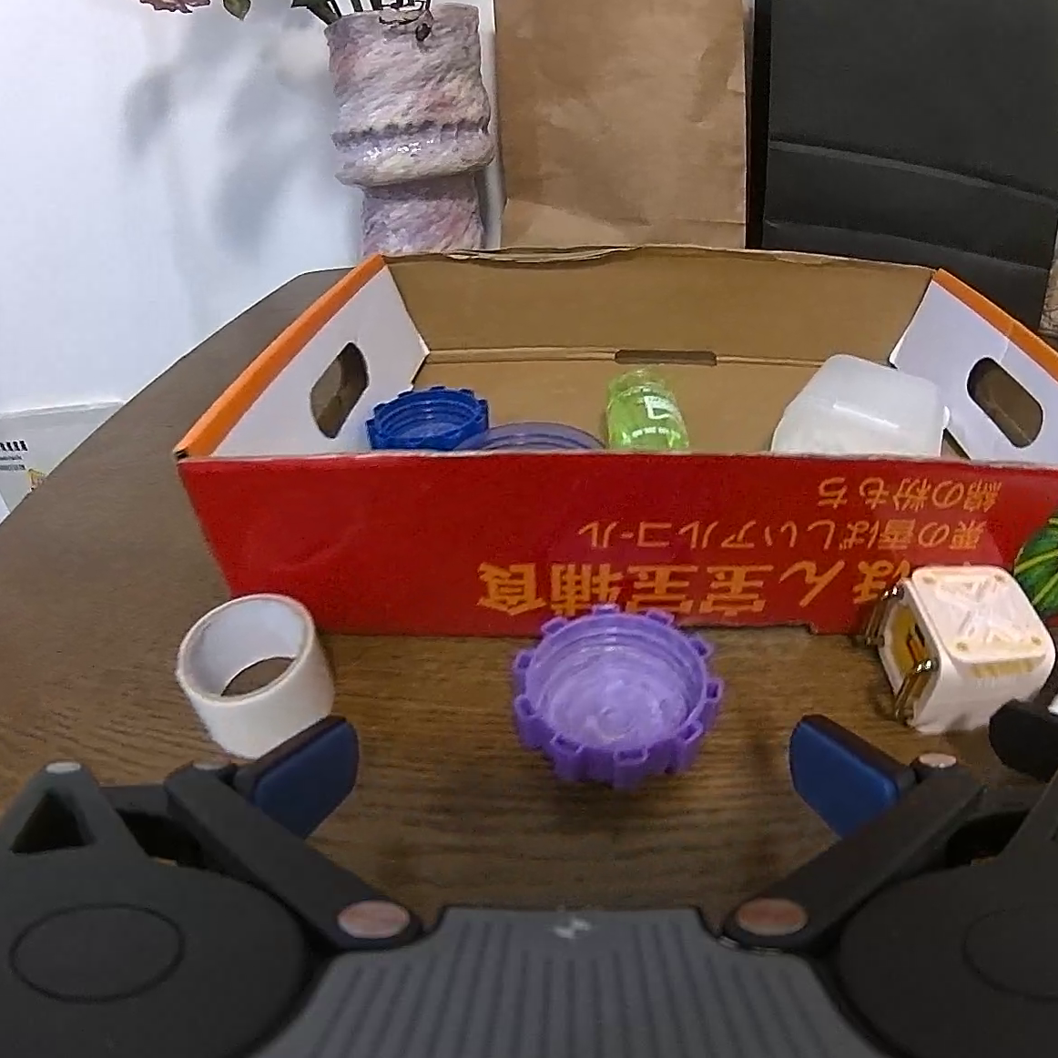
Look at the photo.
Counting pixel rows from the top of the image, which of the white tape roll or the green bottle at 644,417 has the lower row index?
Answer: the green bottle
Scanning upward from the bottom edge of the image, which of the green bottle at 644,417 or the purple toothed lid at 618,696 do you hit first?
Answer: the purple toothed lid
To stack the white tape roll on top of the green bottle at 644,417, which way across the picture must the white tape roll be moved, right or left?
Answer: right
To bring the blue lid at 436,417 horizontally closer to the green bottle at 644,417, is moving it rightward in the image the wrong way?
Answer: no
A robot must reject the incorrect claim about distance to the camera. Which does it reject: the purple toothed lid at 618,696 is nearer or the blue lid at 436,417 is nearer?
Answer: the blue lid is nearer
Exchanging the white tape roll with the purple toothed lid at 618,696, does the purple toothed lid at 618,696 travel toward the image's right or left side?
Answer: left
